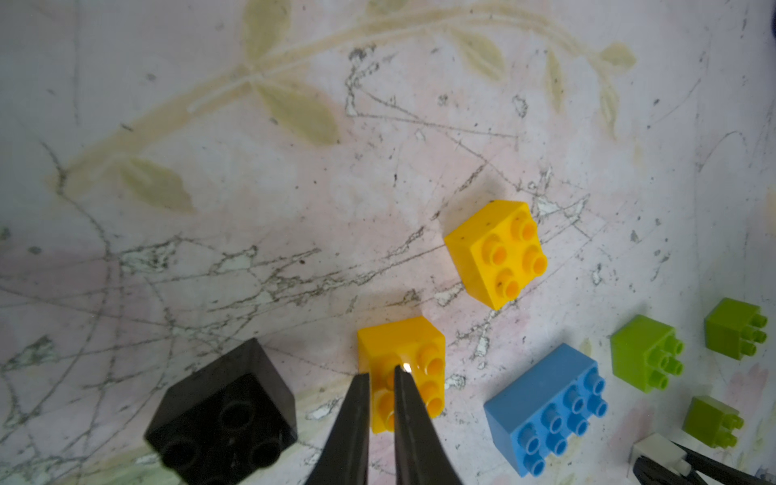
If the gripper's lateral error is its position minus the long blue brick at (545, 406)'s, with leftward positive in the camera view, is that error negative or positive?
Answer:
positive
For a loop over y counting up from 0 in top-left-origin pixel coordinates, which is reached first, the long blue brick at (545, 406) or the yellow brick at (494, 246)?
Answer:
the yellow brick
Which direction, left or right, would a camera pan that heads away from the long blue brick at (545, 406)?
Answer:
left
